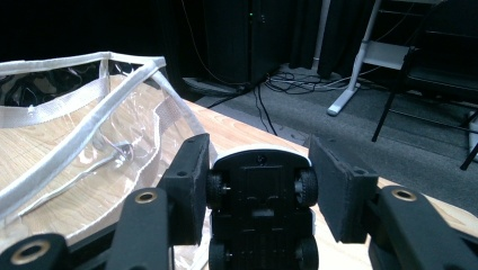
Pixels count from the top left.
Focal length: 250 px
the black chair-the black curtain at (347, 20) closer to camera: The black chair.
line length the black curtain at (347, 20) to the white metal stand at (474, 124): 38.2 in.
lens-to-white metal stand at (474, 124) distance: 53.6 in.
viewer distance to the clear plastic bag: 5.5 in.
